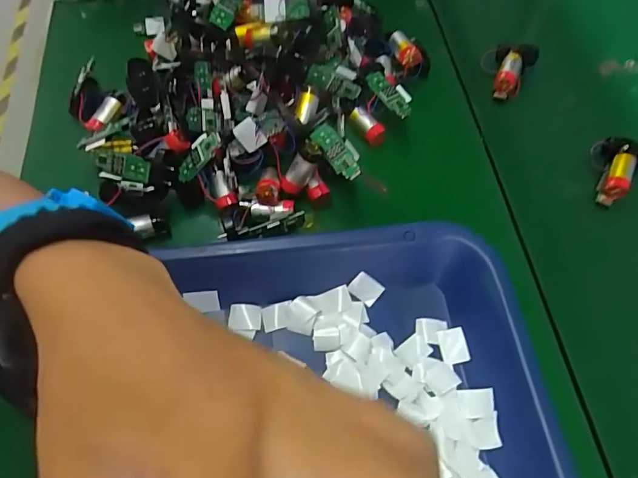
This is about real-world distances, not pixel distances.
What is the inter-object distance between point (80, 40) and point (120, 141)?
21.6 cm

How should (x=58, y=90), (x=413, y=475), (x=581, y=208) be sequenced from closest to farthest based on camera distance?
1. (x=413, y=475)
2. (x=581, y=208)
3. (x=58, y=90)

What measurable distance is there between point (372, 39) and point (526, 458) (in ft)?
1.019

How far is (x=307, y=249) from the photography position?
0.896 feet

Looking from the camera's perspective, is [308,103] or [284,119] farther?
[308,103]

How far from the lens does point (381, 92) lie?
333 millimetres

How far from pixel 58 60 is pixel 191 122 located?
0.292 metres

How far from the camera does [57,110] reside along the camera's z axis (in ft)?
1.805

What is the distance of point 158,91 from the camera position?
1.060 ft

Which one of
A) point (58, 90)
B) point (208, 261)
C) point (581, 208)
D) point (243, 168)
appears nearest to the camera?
point (208, 261)

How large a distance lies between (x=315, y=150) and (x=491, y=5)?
3.619ft

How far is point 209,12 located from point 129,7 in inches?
5.45

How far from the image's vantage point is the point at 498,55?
0.395 m

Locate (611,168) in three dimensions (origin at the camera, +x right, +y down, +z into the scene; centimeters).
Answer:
(21.0, -5.0, 32.9)

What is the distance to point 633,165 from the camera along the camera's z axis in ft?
1.070

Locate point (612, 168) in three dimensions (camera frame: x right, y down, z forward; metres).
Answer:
(0.210, -0.051, 0.327)

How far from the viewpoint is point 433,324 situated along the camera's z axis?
281 millimetres

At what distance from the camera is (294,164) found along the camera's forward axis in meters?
0.299

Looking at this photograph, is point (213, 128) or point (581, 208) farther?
point (581, 208)

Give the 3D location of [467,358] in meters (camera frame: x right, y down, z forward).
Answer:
(0.087, 0.070, 0.268)

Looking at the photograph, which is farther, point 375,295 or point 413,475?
point 375,295

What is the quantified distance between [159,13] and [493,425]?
411mm

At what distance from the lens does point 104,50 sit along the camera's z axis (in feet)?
1.538
